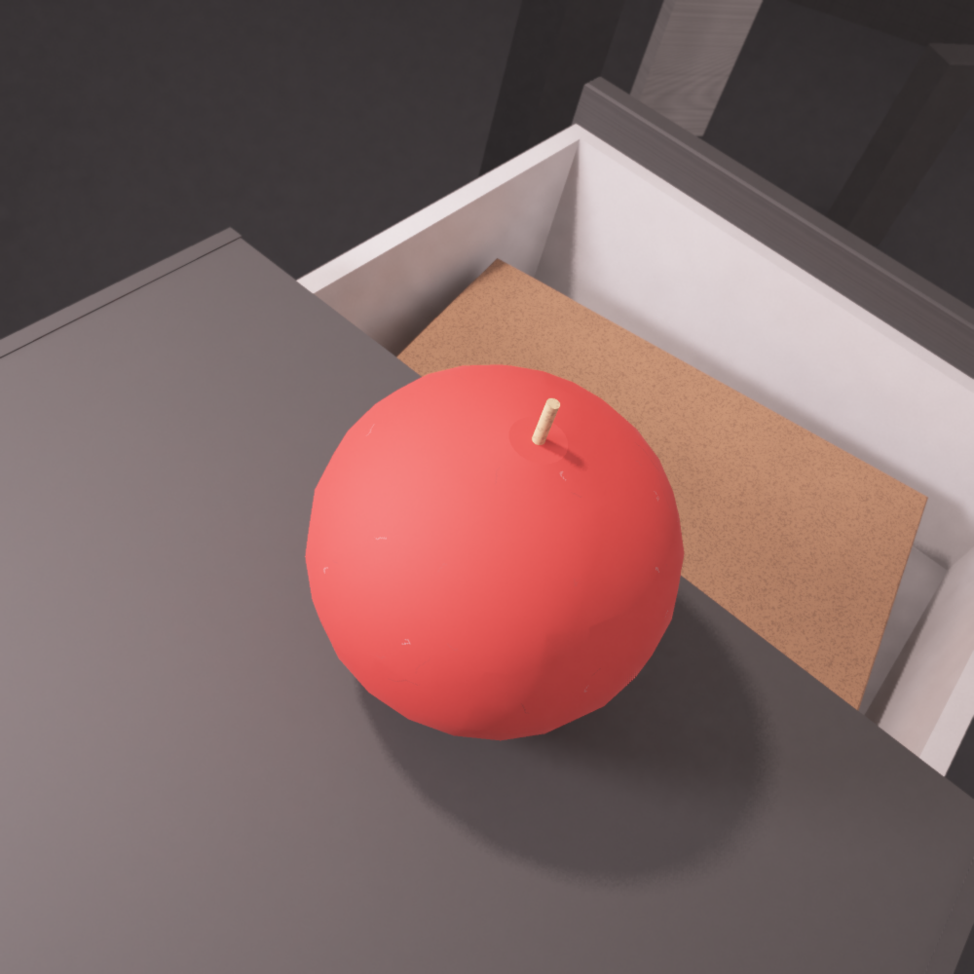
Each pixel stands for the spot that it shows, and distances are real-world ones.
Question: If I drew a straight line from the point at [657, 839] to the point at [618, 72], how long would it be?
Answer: 287.8 cm

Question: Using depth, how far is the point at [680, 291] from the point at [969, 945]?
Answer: 139.2 cm

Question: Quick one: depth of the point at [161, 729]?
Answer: 20.7 cm

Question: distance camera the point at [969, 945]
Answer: 143.0 cm

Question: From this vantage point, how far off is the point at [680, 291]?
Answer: 44.4 cm

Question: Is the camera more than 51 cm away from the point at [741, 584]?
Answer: no

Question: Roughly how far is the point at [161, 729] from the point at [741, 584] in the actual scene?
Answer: 21.3 cm

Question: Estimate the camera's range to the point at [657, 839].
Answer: 21.7 cm

